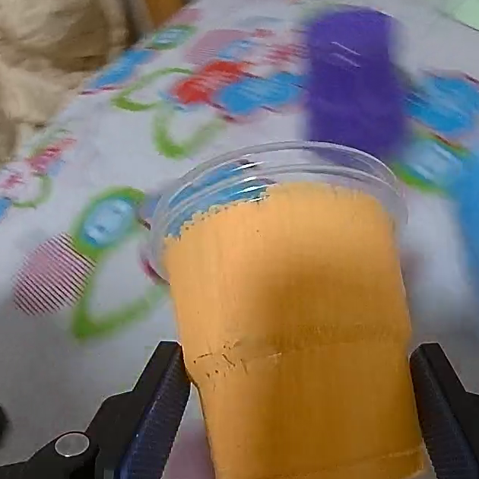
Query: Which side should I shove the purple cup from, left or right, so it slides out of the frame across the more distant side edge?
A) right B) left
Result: A)
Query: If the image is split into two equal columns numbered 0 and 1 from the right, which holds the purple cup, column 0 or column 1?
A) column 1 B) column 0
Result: B)
